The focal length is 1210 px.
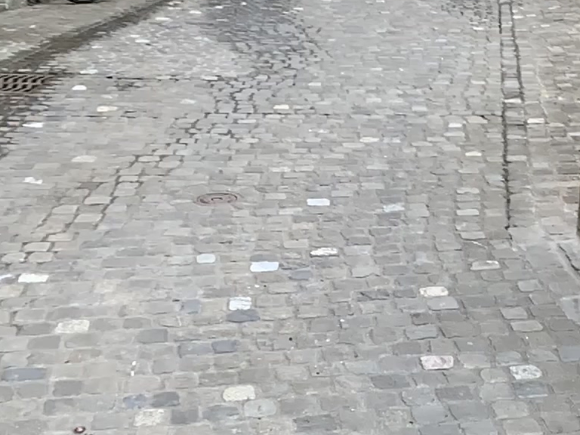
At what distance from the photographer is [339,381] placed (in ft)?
10.7

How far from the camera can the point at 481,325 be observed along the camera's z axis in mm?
3565

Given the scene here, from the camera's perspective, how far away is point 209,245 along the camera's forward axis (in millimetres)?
4303

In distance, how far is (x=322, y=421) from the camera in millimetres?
3049

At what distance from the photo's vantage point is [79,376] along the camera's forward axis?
334 cm
